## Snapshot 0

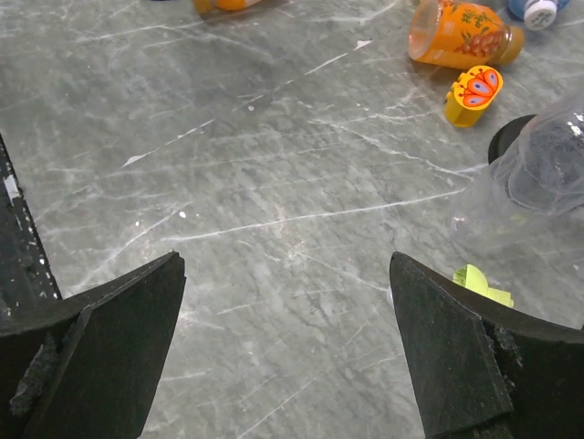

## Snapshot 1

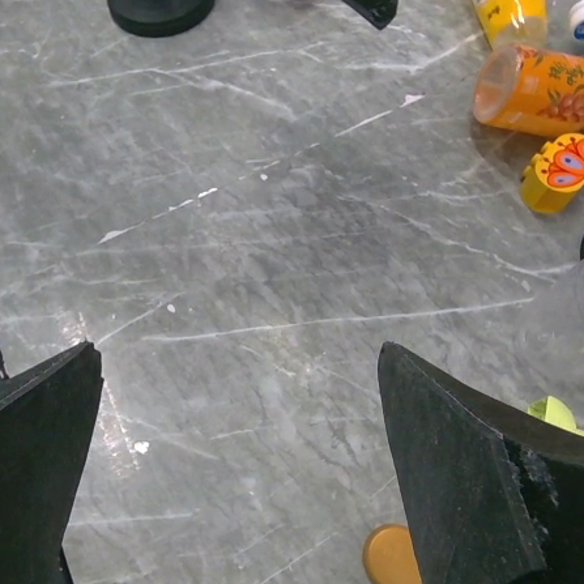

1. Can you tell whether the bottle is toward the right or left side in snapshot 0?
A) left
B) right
B) right
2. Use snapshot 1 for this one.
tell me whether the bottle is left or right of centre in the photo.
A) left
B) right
B) right
